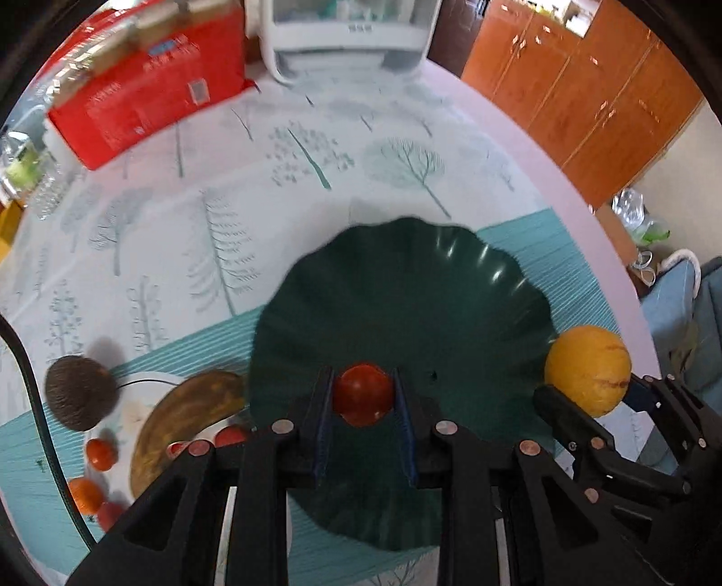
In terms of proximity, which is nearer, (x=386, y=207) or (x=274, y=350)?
(x=274, y=350)

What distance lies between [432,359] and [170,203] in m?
0.28

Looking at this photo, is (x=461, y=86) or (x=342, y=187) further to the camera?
(x=461, y=86)

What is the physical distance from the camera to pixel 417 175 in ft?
0.86

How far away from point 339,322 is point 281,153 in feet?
0.65

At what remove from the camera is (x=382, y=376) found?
11.8cm

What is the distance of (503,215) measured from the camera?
26.0 centimetres

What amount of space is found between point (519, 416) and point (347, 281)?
16.9 centimetres

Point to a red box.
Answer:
(149, 94)

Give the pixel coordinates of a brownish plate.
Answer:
(180, 419)

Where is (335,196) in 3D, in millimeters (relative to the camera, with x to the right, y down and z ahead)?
(-22, -100, 240)

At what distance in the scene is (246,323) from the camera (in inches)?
7.56

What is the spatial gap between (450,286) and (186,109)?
41.4 cm

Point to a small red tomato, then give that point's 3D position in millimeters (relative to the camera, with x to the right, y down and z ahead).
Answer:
(363, 397), at (2, 38, 112)

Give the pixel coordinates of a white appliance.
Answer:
[347, 35]

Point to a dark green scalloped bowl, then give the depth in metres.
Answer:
(406, 288), 0.204 metres

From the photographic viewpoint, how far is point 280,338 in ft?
0.56

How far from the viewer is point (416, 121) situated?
0.990ft

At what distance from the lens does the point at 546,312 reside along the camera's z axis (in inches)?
7.66

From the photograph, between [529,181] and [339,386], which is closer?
[339,386]

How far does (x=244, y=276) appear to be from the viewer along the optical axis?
0.20 meters

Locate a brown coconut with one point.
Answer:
(81, 392)

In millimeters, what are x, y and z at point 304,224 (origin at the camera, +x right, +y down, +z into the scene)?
(-46, -69, 226)
